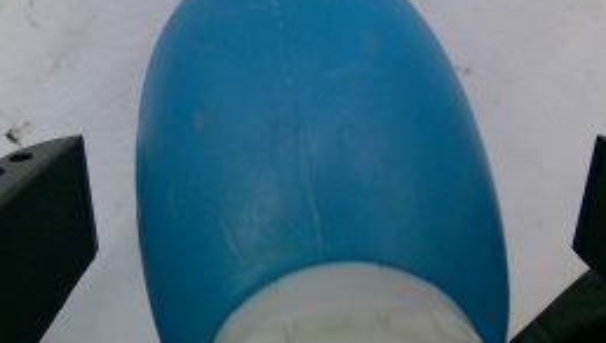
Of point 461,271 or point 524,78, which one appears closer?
point 461,271

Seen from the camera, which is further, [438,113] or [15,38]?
[15,38]

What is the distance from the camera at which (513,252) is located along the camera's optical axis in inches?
10.22

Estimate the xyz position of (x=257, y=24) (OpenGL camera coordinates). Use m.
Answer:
(-0.006, 0.020, -0.067)

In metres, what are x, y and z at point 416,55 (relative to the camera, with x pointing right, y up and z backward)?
(0.015, 0.016, -0.068)

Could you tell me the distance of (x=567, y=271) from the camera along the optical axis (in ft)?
0.867

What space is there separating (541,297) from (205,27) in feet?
0.840

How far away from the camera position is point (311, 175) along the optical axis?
6.1 centimetres

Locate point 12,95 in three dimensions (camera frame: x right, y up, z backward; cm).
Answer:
(-12.8, 3.4, -22.0)

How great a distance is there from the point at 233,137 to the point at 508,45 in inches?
7.67

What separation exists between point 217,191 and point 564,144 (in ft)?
0.730

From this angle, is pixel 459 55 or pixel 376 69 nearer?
pixel 376 69

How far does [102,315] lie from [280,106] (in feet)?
0.768

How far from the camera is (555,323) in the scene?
0.412m

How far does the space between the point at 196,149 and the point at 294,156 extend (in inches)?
0.51

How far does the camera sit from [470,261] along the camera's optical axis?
6.5 cm

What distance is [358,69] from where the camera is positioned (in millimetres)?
64

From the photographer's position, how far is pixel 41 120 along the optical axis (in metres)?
0.224

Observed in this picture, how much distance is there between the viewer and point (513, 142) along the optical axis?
23.9cm

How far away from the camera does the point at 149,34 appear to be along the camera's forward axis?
214mm

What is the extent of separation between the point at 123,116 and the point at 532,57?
0.184 m
